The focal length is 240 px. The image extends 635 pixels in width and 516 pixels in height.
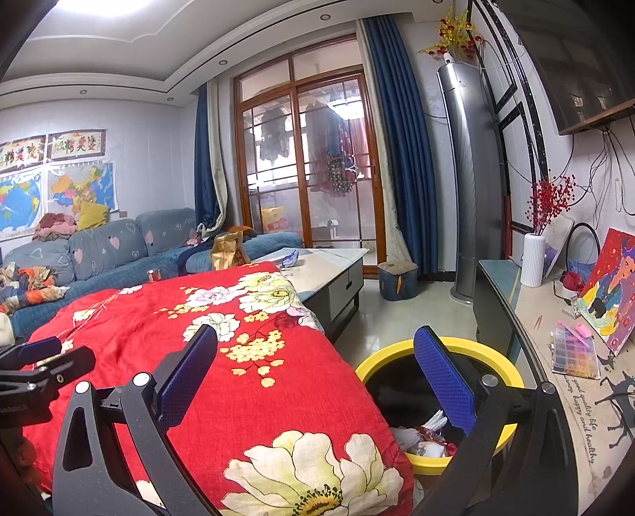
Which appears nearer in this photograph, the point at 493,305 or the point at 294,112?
the point at 493,305

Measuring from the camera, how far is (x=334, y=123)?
2.274 meters

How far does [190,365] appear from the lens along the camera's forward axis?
3.15 inches

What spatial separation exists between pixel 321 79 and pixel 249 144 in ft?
3.905

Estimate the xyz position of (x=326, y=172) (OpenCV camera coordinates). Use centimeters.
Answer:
(11.5, -94.0, 246.6)

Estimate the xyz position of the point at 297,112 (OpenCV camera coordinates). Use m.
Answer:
(-0.203, -1.618, 2.313)

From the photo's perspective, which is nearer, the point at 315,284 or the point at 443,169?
the point at 315,284

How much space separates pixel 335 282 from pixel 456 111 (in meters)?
1.468

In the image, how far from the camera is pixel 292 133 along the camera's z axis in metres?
2.455

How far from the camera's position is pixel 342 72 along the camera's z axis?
6.374 feet

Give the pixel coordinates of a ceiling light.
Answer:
(106, 4)

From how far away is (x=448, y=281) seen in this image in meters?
1.934

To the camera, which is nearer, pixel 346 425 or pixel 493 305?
pixel 346 425

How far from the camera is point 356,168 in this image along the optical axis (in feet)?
7.602

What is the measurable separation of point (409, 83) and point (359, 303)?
189.7 cm

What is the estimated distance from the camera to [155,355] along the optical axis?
315 mm

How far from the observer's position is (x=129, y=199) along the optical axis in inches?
92.93

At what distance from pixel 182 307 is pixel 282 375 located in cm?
35.2
